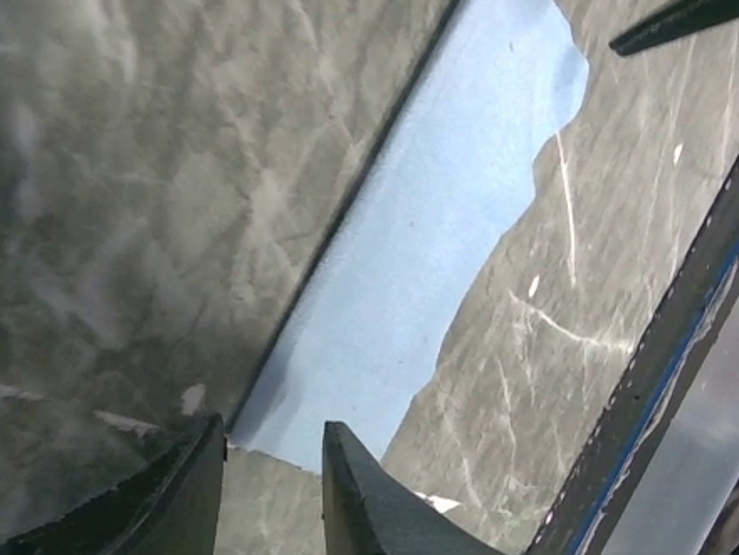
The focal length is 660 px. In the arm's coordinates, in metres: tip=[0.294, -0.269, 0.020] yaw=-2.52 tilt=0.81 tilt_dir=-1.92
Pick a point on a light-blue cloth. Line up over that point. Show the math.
Light-blue cloth: pixel (450, 184)
Going straight down, the gripper lands at: (240, 413)
Offset right in the image ~ 0.069 m
Offset up in the image ~ 0.045 m
Image right, in the arm's axes = (cos(yaw), sin(yaw)) = (cos(-2.52), sin(-2.52)) = (-0.813, -0.582)
Image up, in the arm's axes = (-sin(yaw), cos(yaw)) = (0.582, -0.813)
Move = offset right * image right + offset up * image up = 0.069 * (-0.813, -0.582) + 0.045 * (0.582, -0.813) = (-0.030, -0.077) m
Target = tip + move = (0.294, -0.269) + (-0.030, -0.077) = (0.264, -0.346) m
Distance to move = sqrt((-0.030)**2 + (-0.077)**2) = 0.083 m
Lined up before moving (within 0.02 m)? 0.083 >= 0.02, so no
